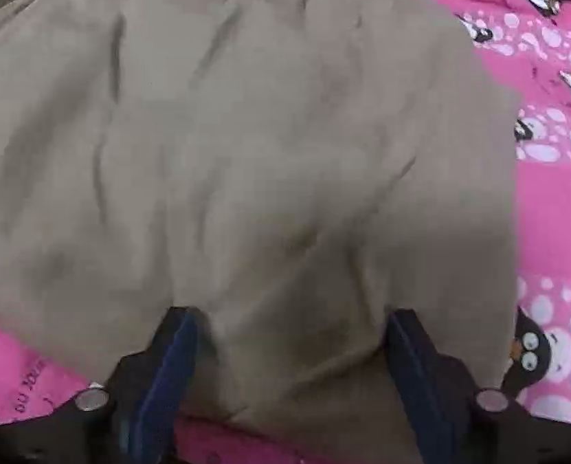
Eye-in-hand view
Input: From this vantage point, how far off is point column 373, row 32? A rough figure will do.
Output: 196 mm
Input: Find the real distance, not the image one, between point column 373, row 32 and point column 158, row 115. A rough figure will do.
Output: 119 mm
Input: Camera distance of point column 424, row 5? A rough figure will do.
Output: 217 mm
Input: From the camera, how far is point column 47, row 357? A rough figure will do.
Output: 123 mm
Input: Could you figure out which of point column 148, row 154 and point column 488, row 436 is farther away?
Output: point column 148, row 154
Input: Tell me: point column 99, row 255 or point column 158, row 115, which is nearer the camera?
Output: point column 99, row 255
